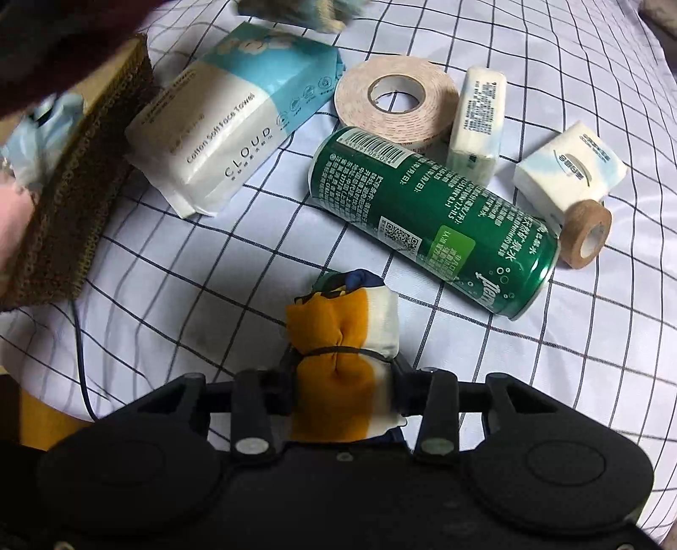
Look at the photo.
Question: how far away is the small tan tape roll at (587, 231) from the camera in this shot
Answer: Approximately 13.7 cm

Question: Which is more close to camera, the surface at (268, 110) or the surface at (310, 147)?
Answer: The surface at (268, 110)

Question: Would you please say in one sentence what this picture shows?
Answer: A black gripper is at a rolled-up piece of fabric on a checked cloth, with a can, rolls of tape and packs of tissues or towels nearby.

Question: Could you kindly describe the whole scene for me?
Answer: The view looks down on a white cloth with a dark grid pattern, where a can lies on its side among two rolls of tape and several soft packs. A black two-fingered gripper is at the bottom, with a tied bundle of fabric between its fingers. Part of a woven basket with items inside is at the left edge.

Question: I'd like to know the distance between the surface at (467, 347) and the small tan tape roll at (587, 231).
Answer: Approximately 9.6 cm

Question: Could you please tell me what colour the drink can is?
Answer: The drink can is green.

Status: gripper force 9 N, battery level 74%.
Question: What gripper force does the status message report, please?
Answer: 9 N.

